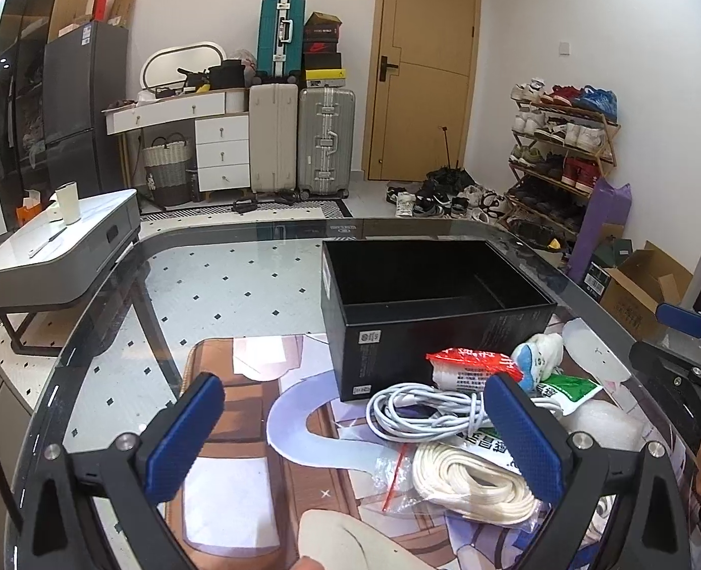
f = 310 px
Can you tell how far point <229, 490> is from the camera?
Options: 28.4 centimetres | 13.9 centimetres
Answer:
13.9 centimetres
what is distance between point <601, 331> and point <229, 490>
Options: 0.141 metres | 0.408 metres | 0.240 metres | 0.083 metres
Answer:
0.408 metres
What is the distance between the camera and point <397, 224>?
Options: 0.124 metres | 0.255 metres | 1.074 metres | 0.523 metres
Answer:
0.523 metres
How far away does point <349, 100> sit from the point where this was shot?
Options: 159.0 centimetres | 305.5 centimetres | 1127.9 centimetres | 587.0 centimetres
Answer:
159.0 centimetres
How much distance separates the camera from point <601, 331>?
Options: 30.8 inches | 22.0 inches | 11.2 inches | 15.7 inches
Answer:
11.2 inches
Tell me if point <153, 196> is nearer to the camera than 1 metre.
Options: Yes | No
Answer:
No
